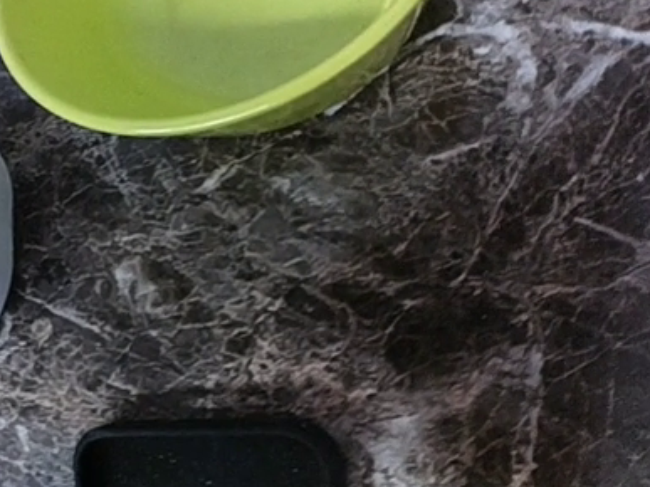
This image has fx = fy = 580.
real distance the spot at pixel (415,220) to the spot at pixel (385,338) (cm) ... 3
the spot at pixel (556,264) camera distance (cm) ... 13
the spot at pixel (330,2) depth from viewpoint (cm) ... 14
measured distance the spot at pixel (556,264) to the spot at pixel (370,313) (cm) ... 5
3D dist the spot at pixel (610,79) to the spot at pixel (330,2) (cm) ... 7
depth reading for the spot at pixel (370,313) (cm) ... 14
